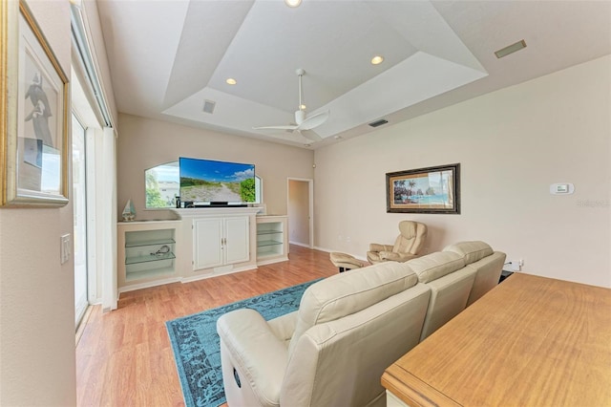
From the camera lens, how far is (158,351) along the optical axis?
202cm

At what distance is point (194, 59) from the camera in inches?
104

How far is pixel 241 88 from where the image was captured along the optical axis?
374 centimetres

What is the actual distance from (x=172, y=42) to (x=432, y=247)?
15.4ft

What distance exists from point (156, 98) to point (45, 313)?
133 inches

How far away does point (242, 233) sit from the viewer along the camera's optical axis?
14.6 ft

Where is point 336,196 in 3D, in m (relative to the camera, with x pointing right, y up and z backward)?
(0.81, 0.19, -5.87)

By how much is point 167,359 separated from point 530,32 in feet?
14.8

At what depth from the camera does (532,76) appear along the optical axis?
9.59 feet

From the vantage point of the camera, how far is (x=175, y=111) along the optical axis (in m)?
3.86

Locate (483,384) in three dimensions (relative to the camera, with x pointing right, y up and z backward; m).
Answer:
(0.47, -0.48, -0.60)

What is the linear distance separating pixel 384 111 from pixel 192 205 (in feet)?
12.4

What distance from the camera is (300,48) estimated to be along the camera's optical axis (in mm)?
2775

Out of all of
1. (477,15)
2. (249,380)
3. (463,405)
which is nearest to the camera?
(463,405)

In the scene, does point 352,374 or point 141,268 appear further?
point 141,268

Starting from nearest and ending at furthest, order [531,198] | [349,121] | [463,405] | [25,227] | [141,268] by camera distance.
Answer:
1. [463,405]
2. [25,227]
3. [531,198]
4. [141,268]
5. [349,121]

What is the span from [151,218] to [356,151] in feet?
14.6

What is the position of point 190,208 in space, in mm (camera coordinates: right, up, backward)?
(-1973, -90, -3863)

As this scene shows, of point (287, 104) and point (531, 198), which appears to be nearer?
point (531, 198)

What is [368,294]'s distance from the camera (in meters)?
0.91

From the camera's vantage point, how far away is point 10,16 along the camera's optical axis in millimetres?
568

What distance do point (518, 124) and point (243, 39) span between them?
12.5 feet

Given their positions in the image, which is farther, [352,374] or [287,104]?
[287,104]
